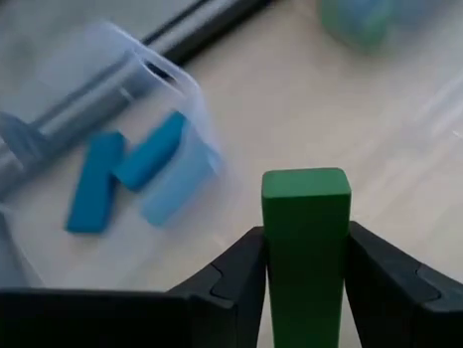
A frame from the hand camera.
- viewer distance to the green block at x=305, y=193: 9 centimeters.
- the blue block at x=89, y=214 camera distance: 25 centimeters.
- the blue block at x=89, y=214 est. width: 3 centimeters.
